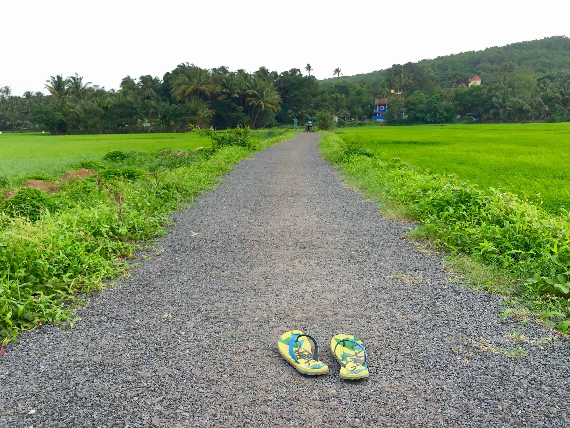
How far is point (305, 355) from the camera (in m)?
2.256
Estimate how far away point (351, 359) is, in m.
2.211
